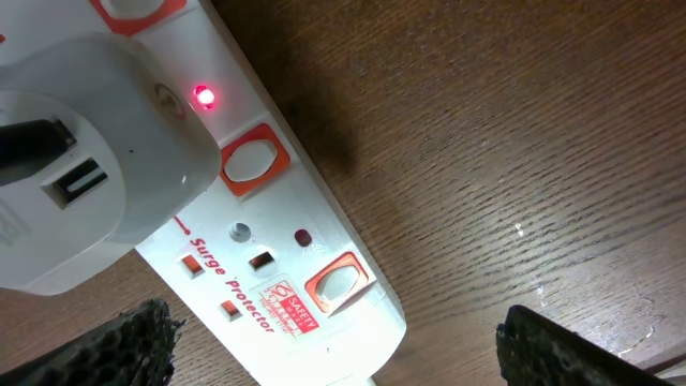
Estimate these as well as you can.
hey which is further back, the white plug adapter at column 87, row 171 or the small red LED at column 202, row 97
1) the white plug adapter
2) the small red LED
2)

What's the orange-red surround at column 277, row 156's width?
0.02 m.

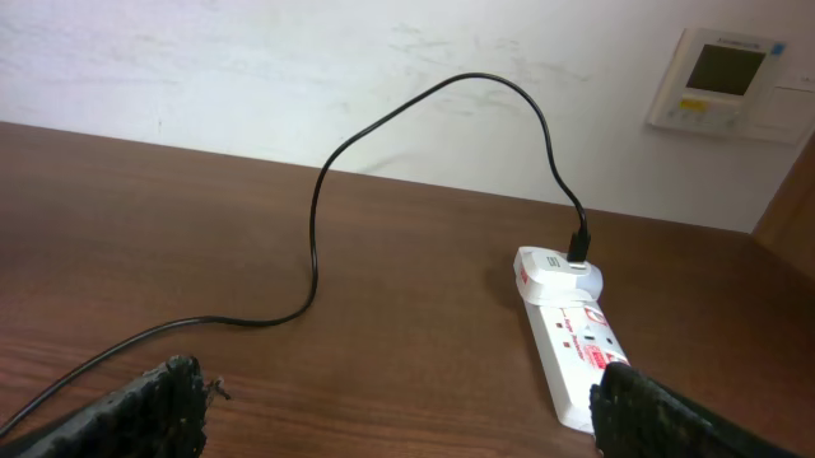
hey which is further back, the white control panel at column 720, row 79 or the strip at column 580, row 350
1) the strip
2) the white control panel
2)

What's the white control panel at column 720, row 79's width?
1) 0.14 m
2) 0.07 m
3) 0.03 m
1)

